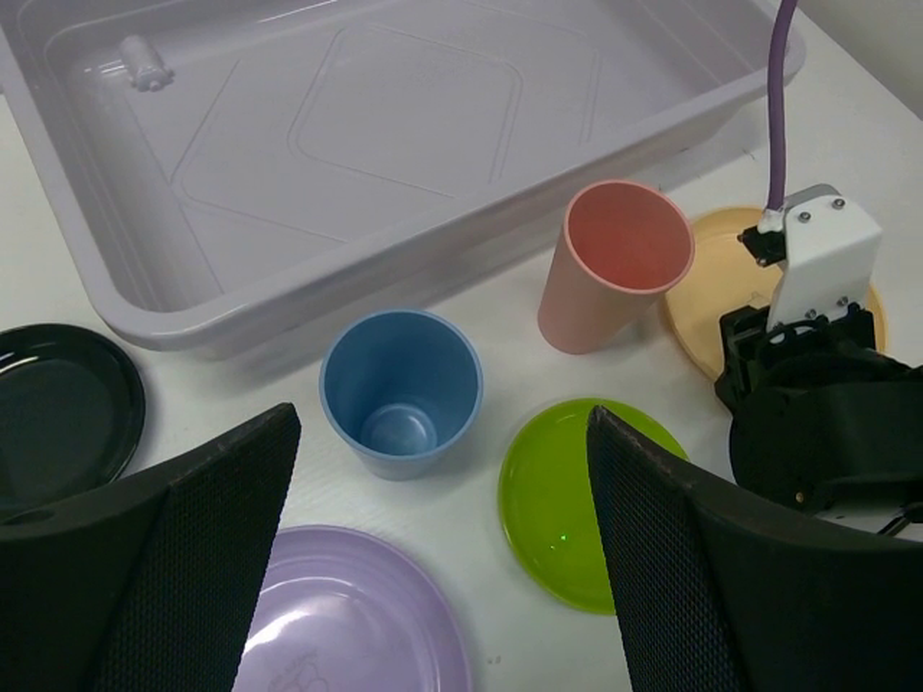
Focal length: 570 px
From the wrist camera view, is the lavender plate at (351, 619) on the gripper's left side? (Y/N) Y
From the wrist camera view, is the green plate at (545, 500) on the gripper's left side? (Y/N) N
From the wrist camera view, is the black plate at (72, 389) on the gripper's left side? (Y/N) Y
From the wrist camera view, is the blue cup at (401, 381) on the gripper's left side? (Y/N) Y
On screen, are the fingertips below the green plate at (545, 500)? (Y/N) N.
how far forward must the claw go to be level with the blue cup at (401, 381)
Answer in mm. 153 mm ahead.
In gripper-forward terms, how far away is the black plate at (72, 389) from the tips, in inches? Still 6 in.
